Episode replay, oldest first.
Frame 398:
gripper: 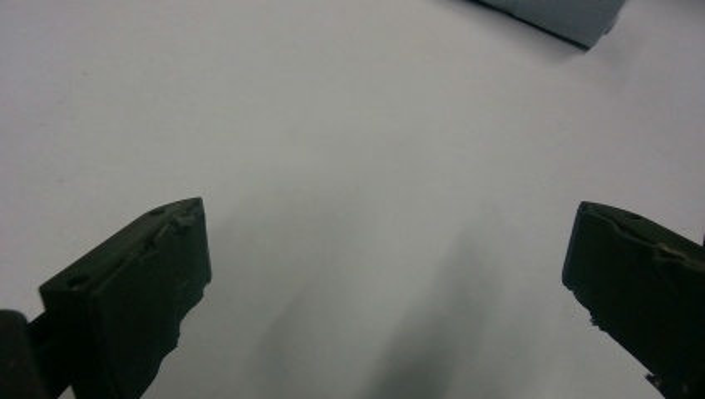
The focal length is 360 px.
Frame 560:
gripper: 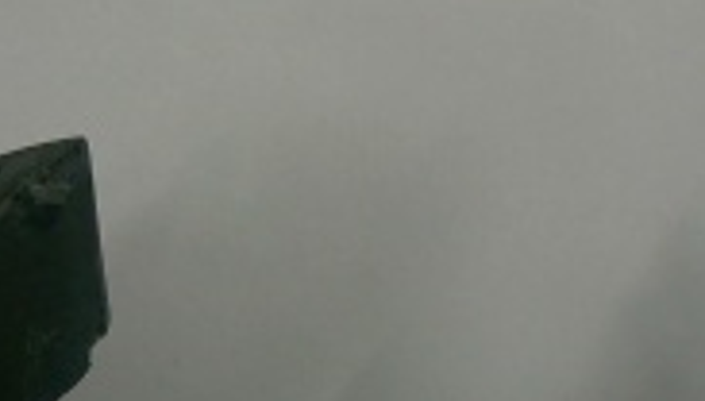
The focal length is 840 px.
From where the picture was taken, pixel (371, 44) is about 175 millimetres away.
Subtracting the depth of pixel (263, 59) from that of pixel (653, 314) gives -28 millimetres.
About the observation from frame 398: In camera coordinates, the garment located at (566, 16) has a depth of 214 millimetres.
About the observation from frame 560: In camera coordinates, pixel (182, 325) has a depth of 146 millimetres.
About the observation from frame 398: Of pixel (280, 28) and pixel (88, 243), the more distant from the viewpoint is pixel (280, 28).
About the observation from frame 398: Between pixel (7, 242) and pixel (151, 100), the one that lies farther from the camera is pixel (151, 100).
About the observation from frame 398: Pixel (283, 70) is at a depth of 192 millimetres.
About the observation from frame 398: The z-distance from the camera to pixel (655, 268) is 65 millimetres.
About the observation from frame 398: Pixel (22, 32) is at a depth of 191 millimetres.
